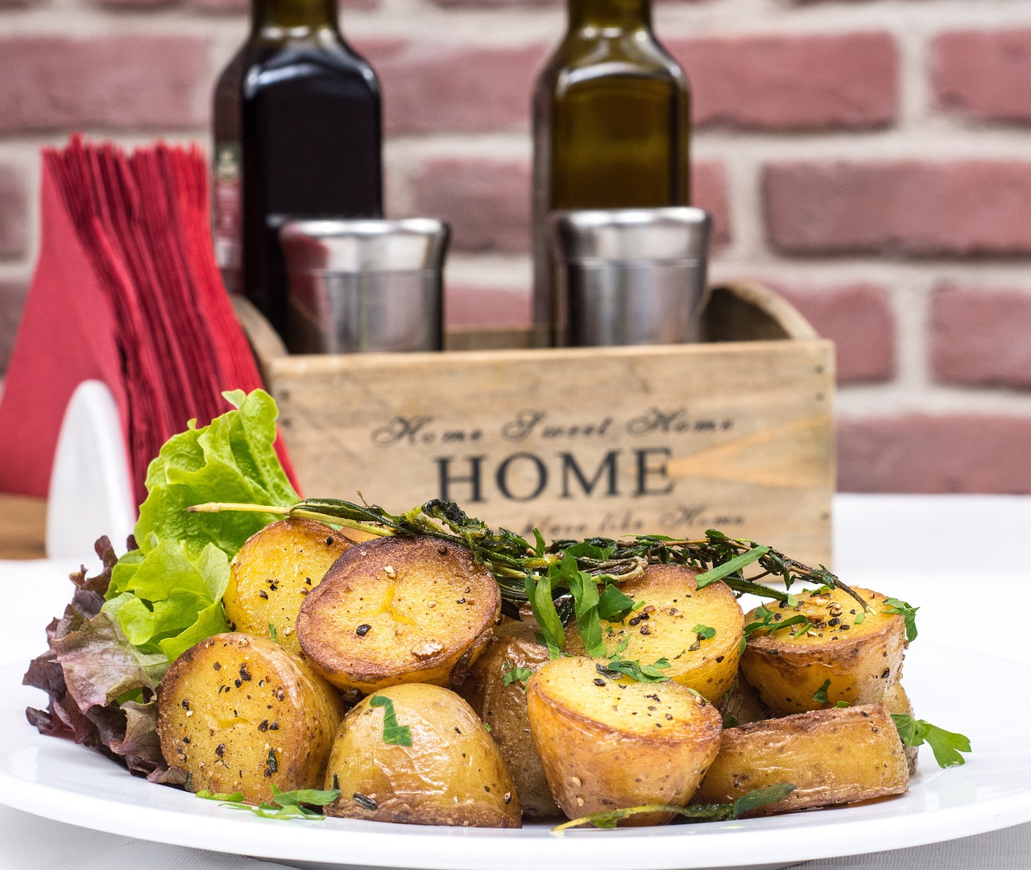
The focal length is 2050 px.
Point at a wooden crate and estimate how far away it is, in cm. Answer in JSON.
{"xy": [581, 428], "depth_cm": 67.2}
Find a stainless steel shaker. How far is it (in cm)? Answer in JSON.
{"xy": [364, 286], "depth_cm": 66.6}
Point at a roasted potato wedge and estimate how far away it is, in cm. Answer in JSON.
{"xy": [812, 760], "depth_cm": 40.1}
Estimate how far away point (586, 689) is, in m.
0.395
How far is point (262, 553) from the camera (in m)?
0.435
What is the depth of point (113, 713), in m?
0.429
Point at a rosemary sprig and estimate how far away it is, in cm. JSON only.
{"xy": [540, 556], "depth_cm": 43.4}
